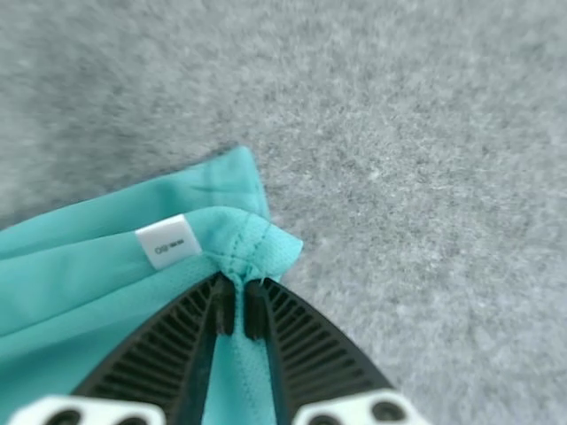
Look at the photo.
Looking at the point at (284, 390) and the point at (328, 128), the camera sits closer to the point at (284, 390).
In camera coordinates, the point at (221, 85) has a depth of 6.9 inches.
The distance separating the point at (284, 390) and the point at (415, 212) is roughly 3.9 inches.
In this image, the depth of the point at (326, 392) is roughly 3.2 inches.
